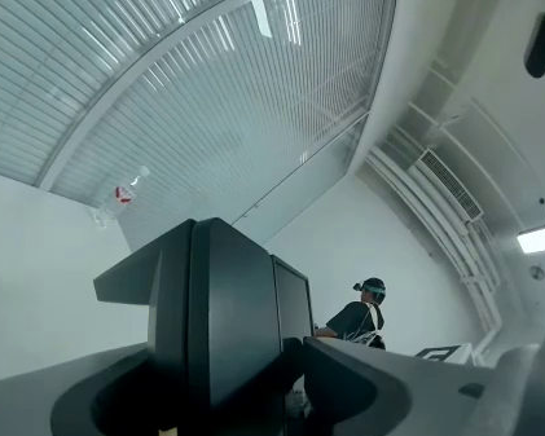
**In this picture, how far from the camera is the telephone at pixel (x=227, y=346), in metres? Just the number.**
0.08

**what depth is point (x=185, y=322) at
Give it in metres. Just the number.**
0.07

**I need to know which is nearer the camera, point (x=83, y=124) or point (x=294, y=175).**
point (x=83, y=124)

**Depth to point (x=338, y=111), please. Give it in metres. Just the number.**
1.26

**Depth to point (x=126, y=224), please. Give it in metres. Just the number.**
0.69

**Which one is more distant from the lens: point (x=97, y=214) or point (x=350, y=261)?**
point (x=350, y=261)

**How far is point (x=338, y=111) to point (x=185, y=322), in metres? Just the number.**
1.48

